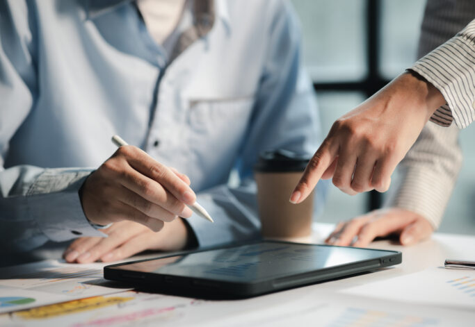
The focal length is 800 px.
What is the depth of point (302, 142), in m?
1.308
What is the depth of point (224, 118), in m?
1.286
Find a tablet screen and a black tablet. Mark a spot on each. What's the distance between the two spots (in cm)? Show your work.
Tablet screen: at (256, 260), depth ≈ 82.7 cm
Black tablet: at (250, 268), depth ≈ 78.7 cm
Difference in the image plane ≈ 0.8 cm
Depth difference = 82.7 - 78.7 = 4.0 cm
Straight-line distance = √(difference in the image plane² + depth difference²) = √(0.8² + 4.0²) = 4.1 cm
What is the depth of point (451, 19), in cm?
118.0
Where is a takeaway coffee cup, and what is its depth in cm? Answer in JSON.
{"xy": [278, 196], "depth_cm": 107.5}
